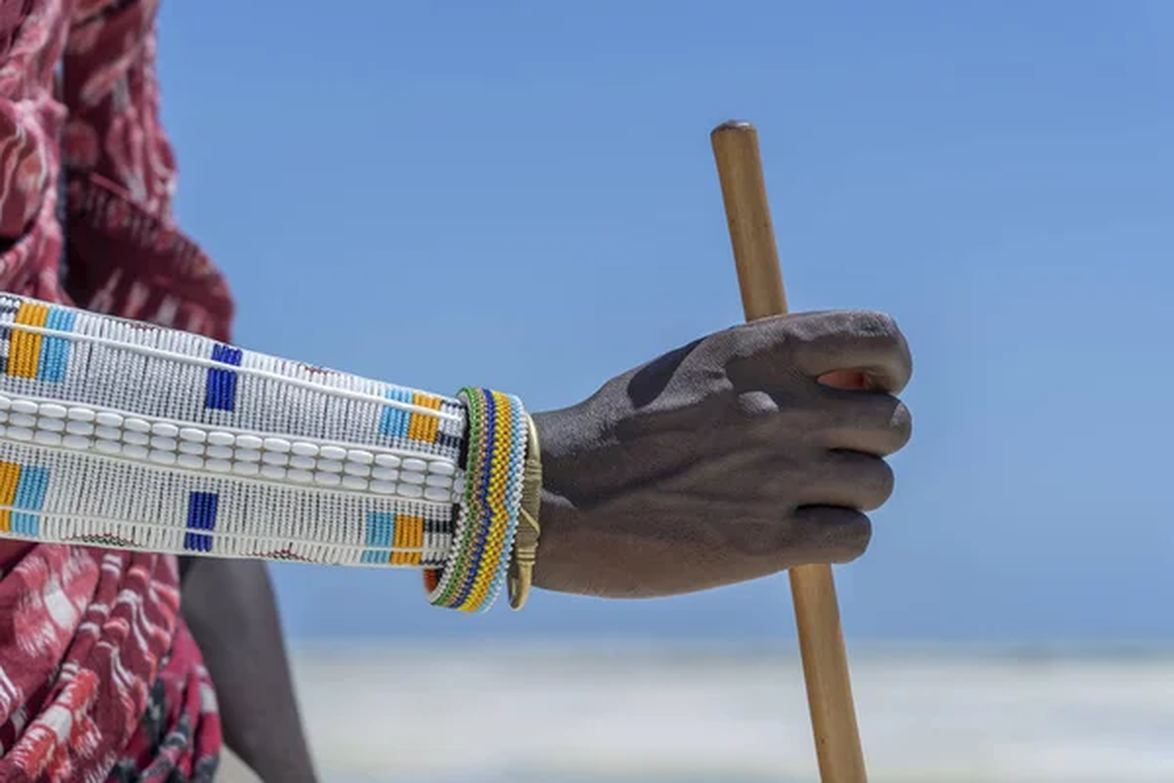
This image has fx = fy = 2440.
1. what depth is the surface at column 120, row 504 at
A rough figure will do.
0.76 m
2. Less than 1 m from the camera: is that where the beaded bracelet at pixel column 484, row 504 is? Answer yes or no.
yes
